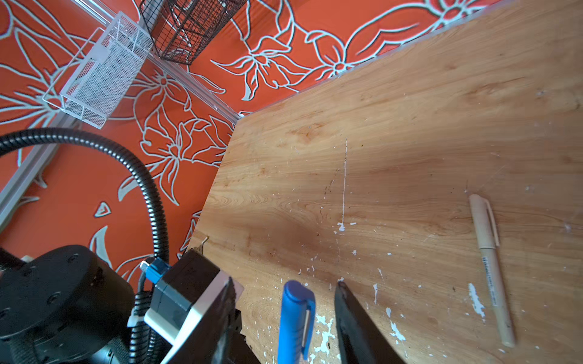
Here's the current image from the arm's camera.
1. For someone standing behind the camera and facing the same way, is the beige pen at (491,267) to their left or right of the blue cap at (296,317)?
Right.
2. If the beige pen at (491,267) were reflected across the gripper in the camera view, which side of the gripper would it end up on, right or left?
Left.
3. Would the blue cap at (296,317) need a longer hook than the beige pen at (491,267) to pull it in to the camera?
No.
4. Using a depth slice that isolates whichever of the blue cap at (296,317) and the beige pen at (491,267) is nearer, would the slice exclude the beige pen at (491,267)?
Yes.
